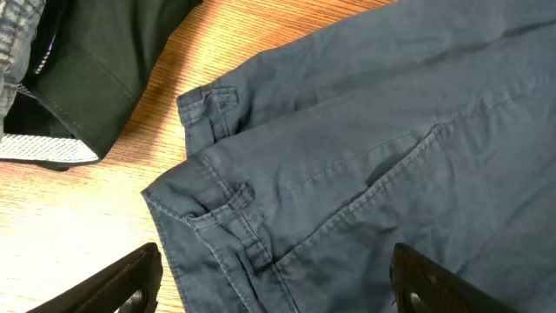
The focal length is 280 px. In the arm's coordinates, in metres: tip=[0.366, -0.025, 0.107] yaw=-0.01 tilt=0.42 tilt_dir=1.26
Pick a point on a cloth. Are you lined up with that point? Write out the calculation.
Cloth: pixel (371, 136)
Spot straight below the gripper: (258, 197)
Gap right in the image ~ 0.085 m
Gap up in the image ~ 0.044 m
Image right, in the arm's axes = (cos(yaw), sin(yaw)) = (cos(-0.01), sin(-0.01)) = (1.000, -0.010)
Image up, in the arm's axes = (-sin(yaw), cos(yaw)) = (0.010, 1.000)
Move = gap right * image right + gap up * image up = 0.085 * (1.000, -0.010) + 0.044 * (0.010, 1.000) = (0.085, 0.043) m
Goal = tip + move = (0.366, -0.025) + (0.085, 0.043) = (0.451, 0.018) m
Length of the move = sqrt(0.085**2 + 0.043**2) = 0.095 m
Lined up (within 0.02 m)? 0.095 >= 0.02, so no
